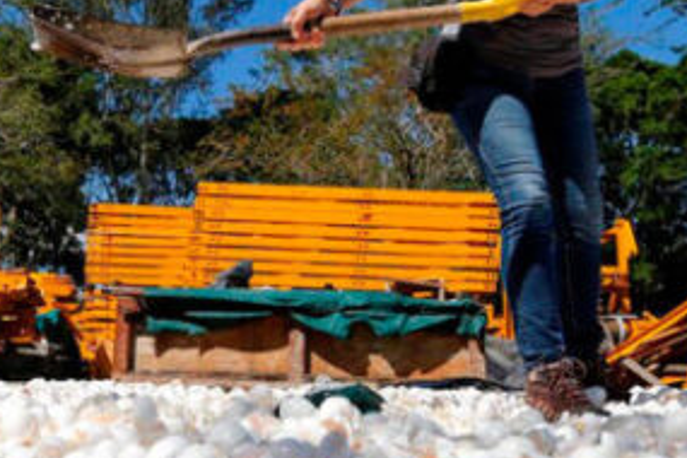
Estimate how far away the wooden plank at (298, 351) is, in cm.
485.5
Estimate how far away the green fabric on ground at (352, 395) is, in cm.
243.0
